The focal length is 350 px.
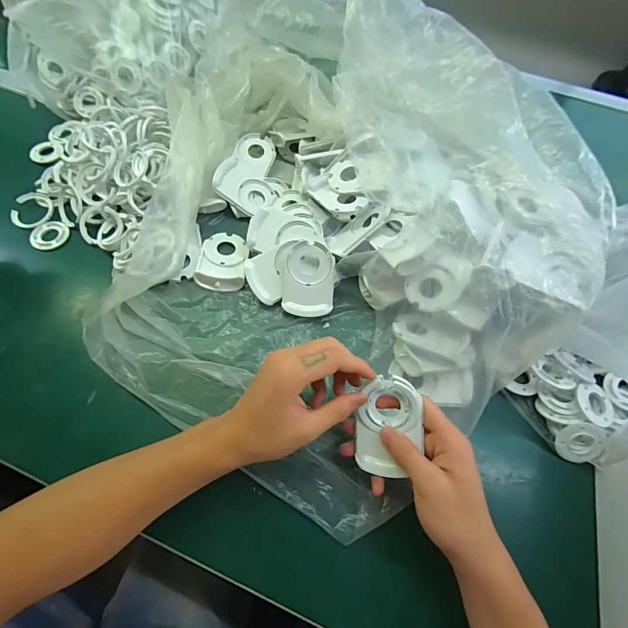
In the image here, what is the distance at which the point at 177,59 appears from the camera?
0.519m

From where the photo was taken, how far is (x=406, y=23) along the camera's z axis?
40.9 cm

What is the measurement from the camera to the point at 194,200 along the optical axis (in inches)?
16.36

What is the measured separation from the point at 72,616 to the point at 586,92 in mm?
2435

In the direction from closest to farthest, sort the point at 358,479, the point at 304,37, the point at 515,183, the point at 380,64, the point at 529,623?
the point at 529,623 < the point at 358,479 < the point at 515,183 < the point at 380,64 < the point at 304,37

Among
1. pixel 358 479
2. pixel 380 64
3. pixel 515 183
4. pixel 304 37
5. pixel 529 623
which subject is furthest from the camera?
pixel 304 37

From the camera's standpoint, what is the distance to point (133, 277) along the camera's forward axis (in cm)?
39.4

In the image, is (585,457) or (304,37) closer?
(585,457)

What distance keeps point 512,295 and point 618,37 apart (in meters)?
2.037

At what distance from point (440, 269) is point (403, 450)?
0.198m

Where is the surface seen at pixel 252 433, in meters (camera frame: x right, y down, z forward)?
(-0.047, 0.091, 0.265)

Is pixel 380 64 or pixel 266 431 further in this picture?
pixel 380 64

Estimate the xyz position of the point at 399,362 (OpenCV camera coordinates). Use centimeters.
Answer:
(9.4, 5.3, 37.6)

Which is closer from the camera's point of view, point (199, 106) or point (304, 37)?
point (199, 106)

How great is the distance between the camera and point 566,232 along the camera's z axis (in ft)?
1.103

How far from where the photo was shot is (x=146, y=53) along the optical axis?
492 millimetres

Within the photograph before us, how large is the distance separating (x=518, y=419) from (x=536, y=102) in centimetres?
36.7

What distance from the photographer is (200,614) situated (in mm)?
415

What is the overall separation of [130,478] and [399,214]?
36.0 centimetres

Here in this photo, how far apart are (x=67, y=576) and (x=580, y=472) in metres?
0.467

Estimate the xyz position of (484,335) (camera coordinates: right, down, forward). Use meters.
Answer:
(0.185, 0.024, 0.374)

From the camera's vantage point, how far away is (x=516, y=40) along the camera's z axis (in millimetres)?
1734

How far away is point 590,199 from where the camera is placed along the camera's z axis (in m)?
0.367
